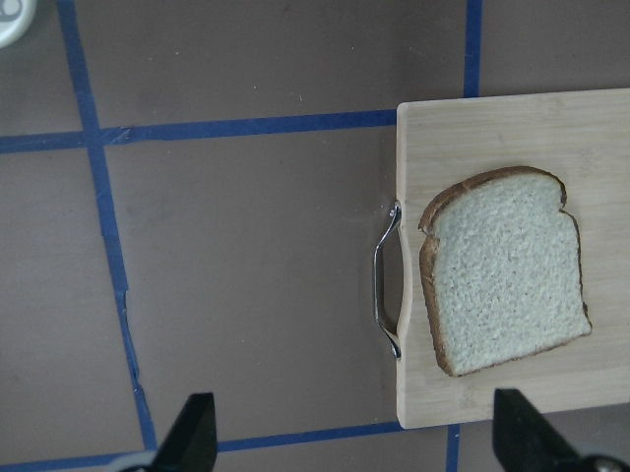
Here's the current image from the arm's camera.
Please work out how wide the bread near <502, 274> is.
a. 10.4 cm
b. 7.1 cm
a
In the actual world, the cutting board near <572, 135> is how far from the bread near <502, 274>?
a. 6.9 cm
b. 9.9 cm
b
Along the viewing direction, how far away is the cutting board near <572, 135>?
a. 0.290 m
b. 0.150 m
a
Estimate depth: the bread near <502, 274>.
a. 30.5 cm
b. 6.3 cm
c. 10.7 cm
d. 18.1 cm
a
